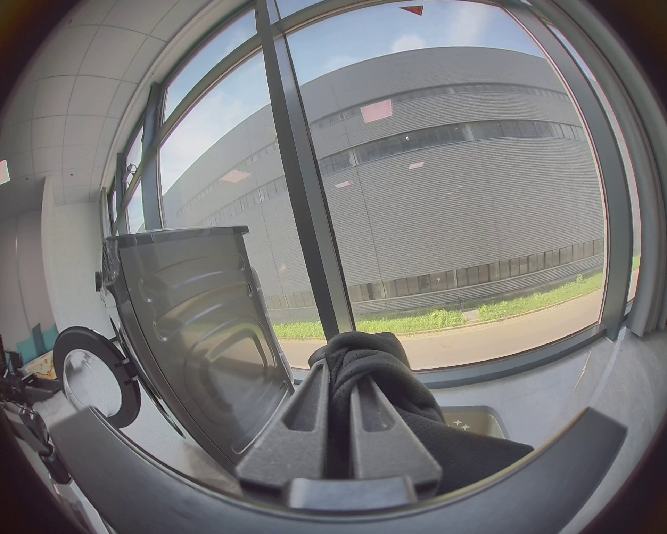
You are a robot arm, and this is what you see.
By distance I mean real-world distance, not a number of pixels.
<question>How far is the spot at (471, 322) to the spot at (490, 258)?</question>
<answer>26.4 cm</answer>
<question>the depth at the spot at (209, 269)?</question>
<answer>40.4 cm</answer>
<question>How far does the camera sit from the spot at (471, 322)?</question>
<answer>59.6 cm</answer>
